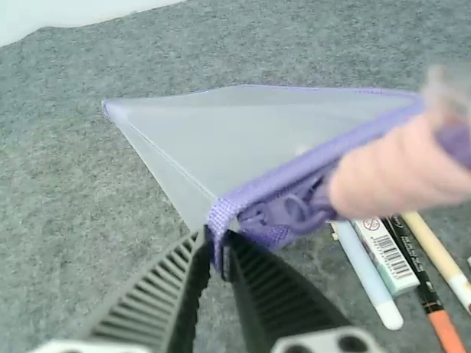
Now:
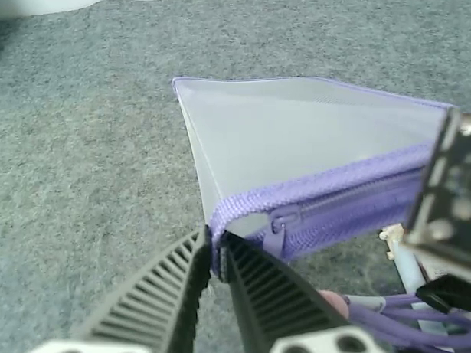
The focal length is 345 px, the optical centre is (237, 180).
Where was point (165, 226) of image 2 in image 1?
[121, 245]
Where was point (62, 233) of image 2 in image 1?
[19, 270]
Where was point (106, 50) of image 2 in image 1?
[42, 81]
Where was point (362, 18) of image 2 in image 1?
[287, 19]
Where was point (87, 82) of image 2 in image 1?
[27, 115]
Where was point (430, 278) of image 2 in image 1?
[372, 250]
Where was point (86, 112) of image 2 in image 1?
[29, 145]
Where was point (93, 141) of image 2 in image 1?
[40, 173]
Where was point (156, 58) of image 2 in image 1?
[95, 82]
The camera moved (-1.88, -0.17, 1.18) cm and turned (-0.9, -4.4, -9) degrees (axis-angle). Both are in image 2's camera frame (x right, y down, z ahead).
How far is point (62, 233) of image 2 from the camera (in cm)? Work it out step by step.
In image 1: (19, 270)
Lens distortion: small
With the camera's turn undone = (19, 270) rotated by (0.9, 4.4, 9) degrees = (45, 229)
Disparity in x = 45 - 62 = -17 px
Pixels from centre = 45 - 237 = -192 px
Depth = (focal length × move right - pixels from centre × move ahead) / disparity = (345 × (-1.88) - (-192) × 1.18) / (-17) = (-648.6 - (-226.56)) / (-17) = -422.04 / (-17) = 24.8 cm
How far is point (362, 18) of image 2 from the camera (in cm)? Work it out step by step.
In image 1: (287, 19)
Lens distortion: small
With the camera's turn undone = (287, 19) rotated by (0.9, 4.4, 9) degrees = (341, 22)
Disparity in x = 341 - 362 = -21 px
Pixels from centre = 341 - 237 = 104 px
Depth = (focal length × move right - pixels from centre × move ahead) / disparity = (345 × (-1.88) - 104 × 1.18) / (-21) = (-648.6 - 122.72) / (-21) = -771.32 / (-21) = 36.7 cm
